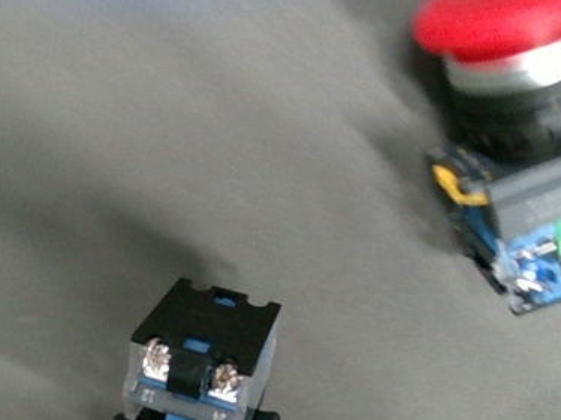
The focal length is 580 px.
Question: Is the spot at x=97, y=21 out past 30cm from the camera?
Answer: no

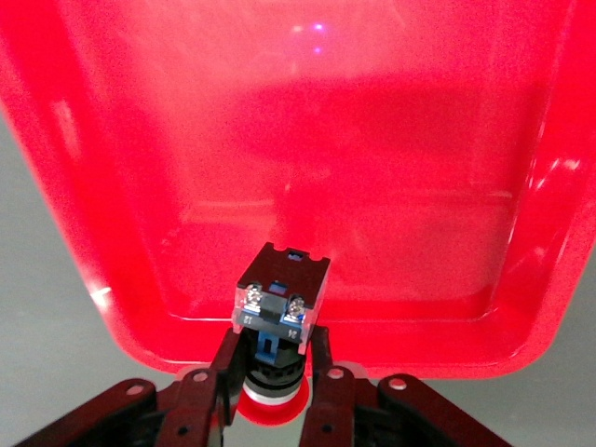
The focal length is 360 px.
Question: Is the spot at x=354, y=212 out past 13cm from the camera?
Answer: yes

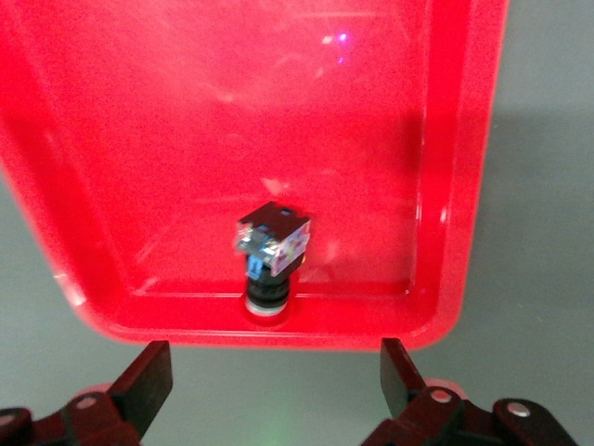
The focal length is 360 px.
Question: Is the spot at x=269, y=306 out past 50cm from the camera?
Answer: no

